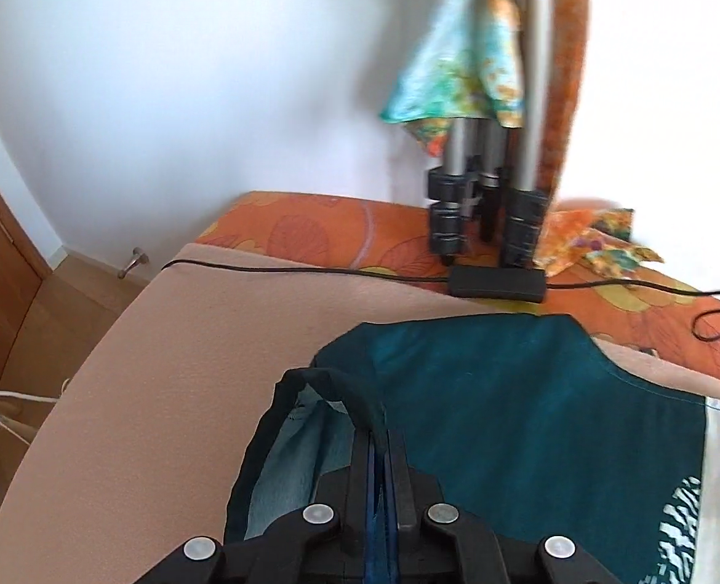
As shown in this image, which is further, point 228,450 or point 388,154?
point 388,154

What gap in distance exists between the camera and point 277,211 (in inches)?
13.63

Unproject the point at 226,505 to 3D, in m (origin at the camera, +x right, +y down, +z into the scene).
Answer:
(-0.070, 0.108, 0.163)

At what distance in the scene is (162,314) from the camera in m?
0.27

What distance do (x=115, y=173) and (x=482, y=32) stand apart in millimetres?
599

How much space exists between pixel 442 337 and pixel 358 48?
20.7 cm

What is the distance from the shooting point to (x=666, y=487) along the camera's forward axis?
0.399 feet

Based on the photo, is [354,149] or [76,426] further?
[354,149]

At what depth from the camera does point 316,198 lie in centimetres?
35.0

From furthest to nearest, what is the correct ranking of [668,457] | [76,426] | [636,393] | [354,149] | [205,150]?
[205,150] → [354,149] → [76,426] → [636,393] → [668,457]

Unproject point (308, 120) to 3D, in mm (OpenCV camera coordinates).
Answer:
(-44, -147, 297)

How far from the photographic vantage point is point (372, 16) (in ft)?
0.67

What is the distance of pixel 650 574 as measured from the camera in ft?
0.32

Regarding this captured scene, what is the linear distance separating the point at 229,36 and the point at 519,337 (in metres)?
0.32

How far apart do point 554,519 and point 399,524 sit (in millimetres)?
115

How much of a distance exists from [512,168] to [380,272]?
115 mm

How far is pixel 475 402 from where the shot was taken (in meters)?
0.18

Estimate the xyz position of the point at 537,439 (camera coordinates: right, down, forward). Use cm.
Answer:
(8.5, 6.9, 15.7)

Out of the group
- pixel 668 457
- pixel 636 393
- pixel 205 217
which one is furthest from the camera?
pixel 205 217

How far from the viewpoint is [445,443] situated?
16.9cm

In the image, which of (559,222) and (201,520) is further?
(559,222)

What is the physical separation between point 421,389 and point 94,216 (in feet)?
2.75

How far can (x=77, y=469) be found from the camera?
7.44 inches
